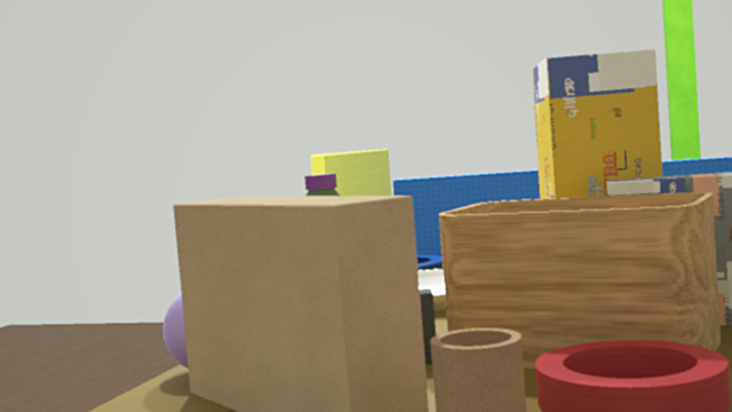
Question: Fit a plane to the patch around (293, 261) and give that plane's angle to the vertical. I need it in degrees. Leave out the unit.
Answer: 0

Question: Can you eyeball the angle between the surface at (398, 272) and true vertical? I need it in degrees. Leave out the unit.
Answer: 0

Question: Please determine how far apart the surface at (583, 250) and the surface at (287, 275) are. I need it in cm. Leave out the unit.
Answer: 21.0

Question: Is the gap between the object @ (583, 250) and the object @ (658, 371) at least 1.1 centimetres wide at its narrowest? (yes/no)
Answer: no

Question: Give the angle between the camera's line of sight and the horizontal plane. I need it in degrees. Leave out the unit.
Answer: 4

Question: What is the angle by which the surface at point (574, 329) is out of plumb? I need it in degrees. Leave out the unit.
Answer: 0

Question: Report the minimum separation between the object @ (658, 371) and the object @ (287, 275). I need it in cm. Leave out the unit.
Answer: 7.0

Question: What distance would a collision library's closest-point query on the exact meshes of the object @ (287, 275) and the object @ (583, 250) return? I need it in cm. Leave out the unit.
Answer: 11.4

